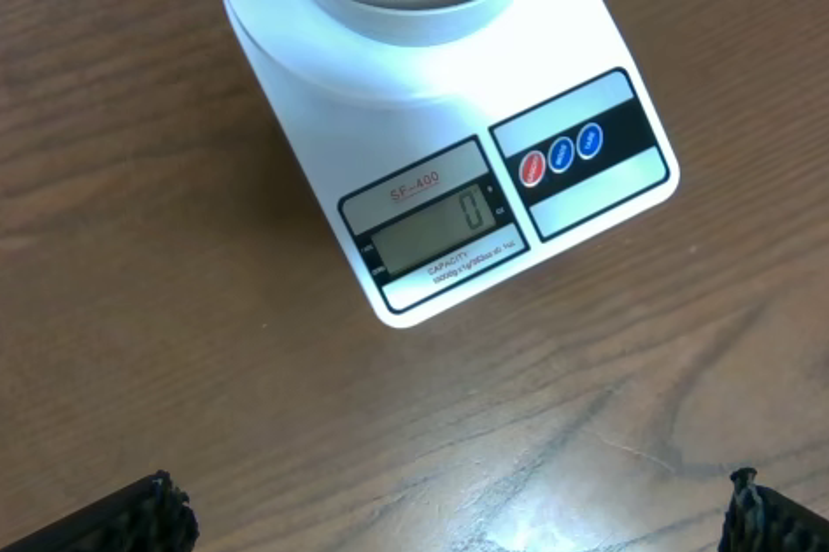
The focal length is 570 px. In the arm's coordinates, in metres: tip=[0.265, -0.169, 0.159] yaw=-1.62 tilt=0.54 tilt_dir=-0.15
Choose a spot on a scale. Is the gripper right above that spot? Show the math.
Scale: pixel (467, 113)
Spot straight below the gripper: (436, 418)
Error right in the image ≈ 0.010 m
Error up in the image ≈ 0.133 m
Image right, in the arm's axes = (cos(yaw), sin(yaw)) = (cos(-1.62), sin(-1.62)) = (-0.049, -0.999)
Image up, in the arm's axes = (-sin(yaw), cos(yaw)) = (0.999, -0.049)
Move = error right × image right + error up × image up = 0.010 × (-0.049, -0.999) + 0.133 × (0.999, -0.049) = (0.132, -0.017) m
Goal = tip + move = (0.265, -0.169) + (0.132, -0.017) = (0.397, -0.186) m
Length of the move = √(0.132² + (-0.017)²) = 0.133 m
Lined up (within 0.02 m)? 0.133 ≥ 0.02, so no
